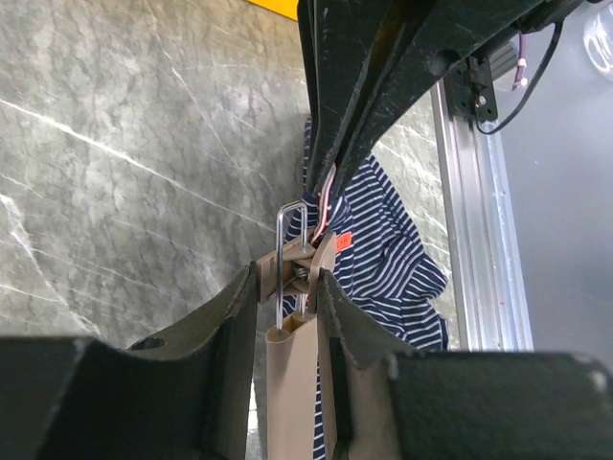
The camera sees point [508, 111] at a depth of 46.2 centimeters.
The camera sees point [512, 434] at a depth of 2.9 centimeters.
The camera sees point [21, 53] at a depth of 24.9 centimeters.
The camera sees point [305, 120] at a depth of 33.1 centimeters.
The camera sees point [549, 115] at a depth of 49.0 centimeters.
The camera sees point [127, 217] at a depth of 25.5 centimeters.
